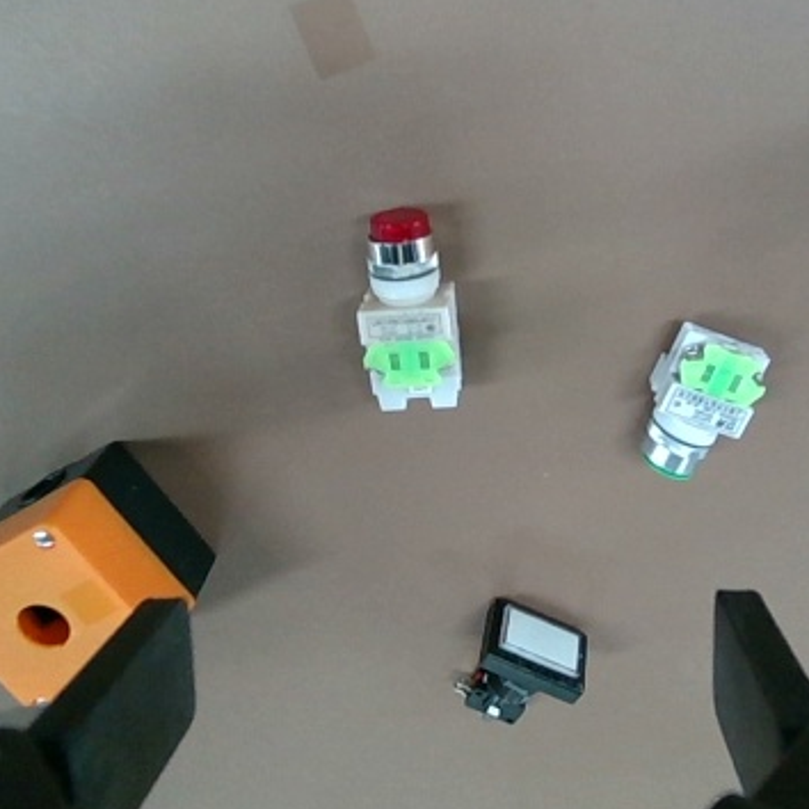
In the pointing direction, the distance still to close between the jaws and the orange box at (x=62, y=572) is 7.0 in.
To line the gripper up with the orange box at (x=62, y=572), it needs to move 6.6 in to the left.
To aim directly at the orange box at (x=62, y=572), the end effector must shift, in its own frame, down.
